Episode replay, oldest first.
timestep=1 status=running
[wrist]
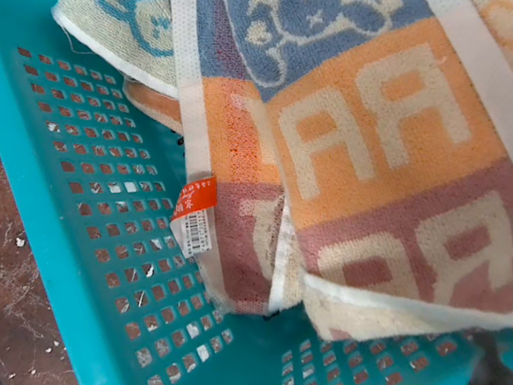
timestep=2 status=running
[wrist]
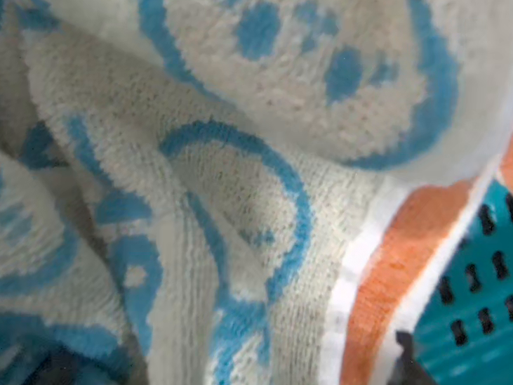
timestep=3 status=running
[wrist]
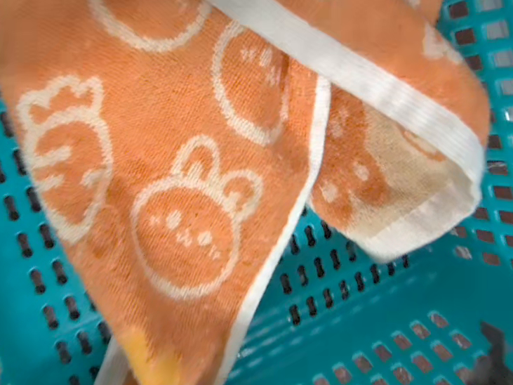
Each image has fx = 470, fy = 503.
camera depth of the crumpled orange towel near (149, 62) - 17.2 centimetres
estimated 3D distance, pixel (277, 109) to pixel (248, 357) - 11.1 centimetres
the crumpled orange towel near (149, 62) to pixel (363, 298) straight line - 14.9 centimetres
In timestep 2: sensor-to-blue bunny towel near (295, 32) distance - 6.7 centimetres
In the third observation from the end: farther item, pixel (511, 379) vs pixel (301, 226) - Pixel (301, 226)
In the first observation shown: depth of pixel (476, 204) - 18.8 centimetres
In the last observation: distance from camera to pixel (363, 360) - 22.9 centimetres
